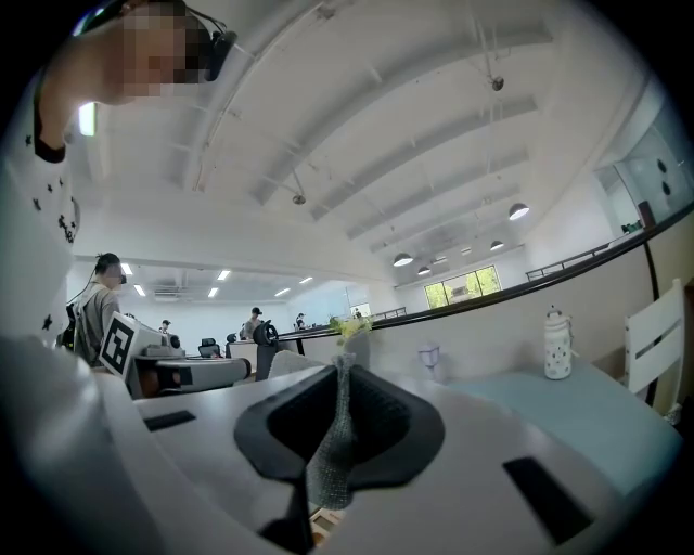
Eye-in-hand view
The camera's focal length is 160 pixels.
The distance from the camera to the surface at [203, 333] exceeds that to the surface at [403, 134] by 1.73 metres.
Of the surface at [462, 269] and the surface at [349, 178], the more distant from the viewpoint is the surface at [462, 269].
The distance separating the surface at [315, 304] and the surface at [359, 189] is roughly 3.87 metres.
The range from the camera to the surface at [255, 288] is 4.92 metres.
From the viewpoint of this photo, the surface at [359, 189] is 3.19 metres away.
